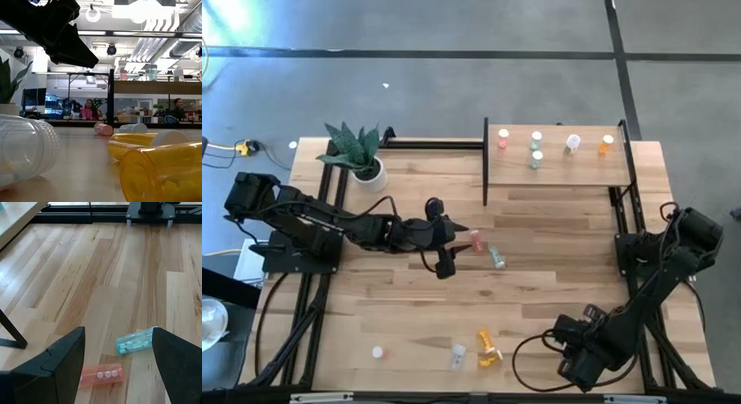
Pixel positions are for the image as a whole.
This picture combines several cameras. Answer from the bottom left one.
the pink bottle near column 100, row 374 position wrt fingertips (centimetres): left 1.7, down 10.6, forward 8.8
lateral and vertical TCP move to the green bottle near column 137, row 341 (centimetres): right 3.2, down 7.6
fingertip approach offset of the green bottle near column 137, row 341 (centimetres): 11.7
